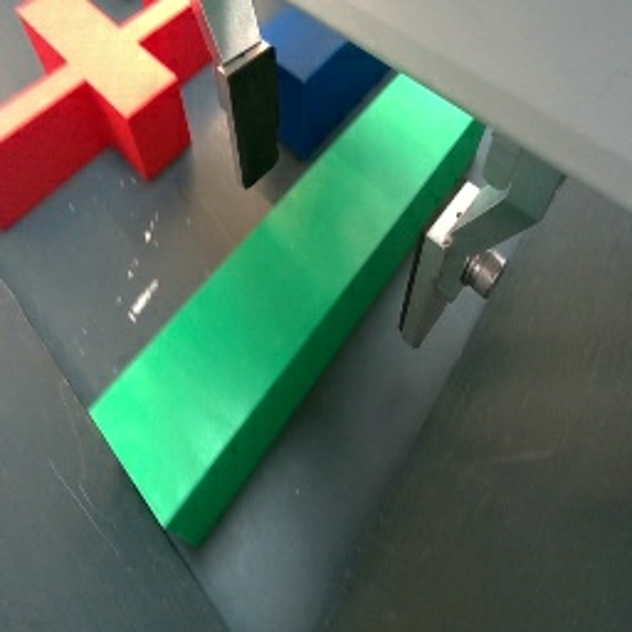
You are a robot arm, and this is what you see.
Give me the range from the camera to point 519,302. Give it in cm. Number only.
=> 15.1
What is the true 3D distance from point 586,401 to point 112,97 in cm? Number only.
=> 20.9
Can you tell how far point 586,401 is from the camera in cm? Number only.
=> 10.9
What's the depth to point 620,248 in cm? Number only.
=> 13.6
Can you tell how far point 445,141 is from the camera in cm? Number only.
=> 16.1
Estimate the camera's range to point 151,376. Give it in cm. Number only.
=> 12.0
